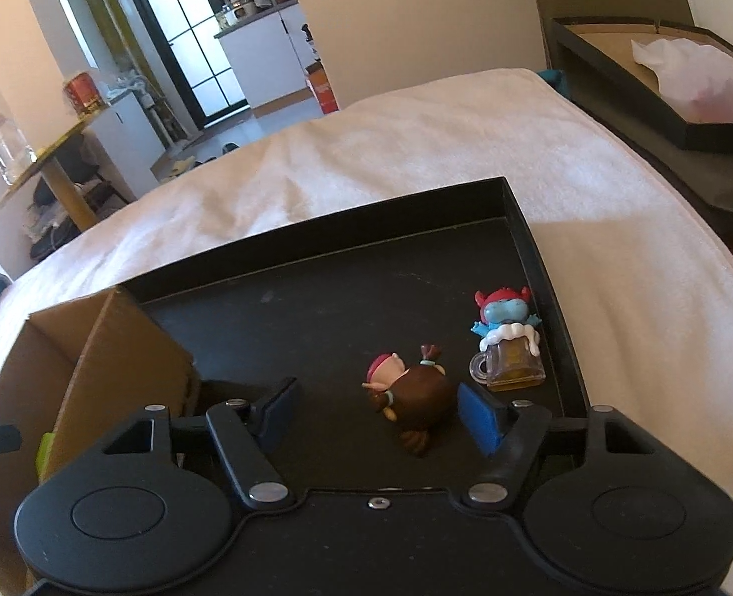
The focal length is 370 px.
Measured from the camera, point (362, 72) is 51 inches away.
Point (464, 21) appears at a camera distance of 44 inches.
Of point (457, 1) and point (173, 36), the one with the larger depth is point (173, 36).
From the viewpoint of this photo, point (342, 65) is 50 inches away.
Measured from the camera, point (445, 42) is 47 inches away.
